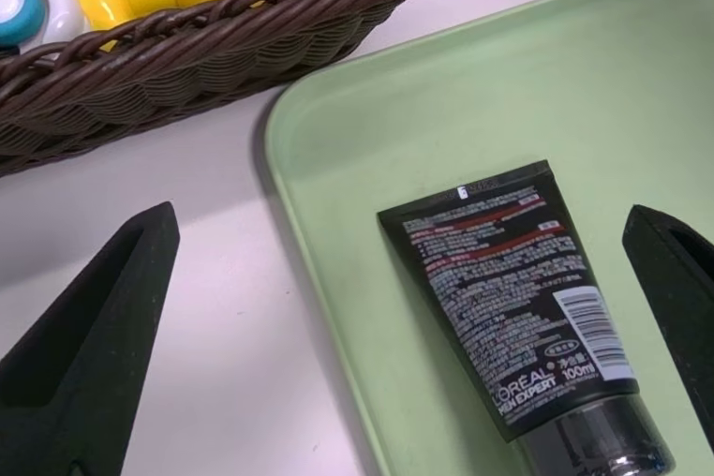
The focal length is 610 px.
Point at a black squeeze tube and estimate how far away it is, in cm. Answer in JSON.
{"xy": [485, 238], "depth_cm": 24.2}
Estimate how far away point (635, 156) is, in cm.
26.6
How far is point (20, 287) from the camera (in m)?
0.25
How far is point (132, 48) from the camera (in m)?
0.17
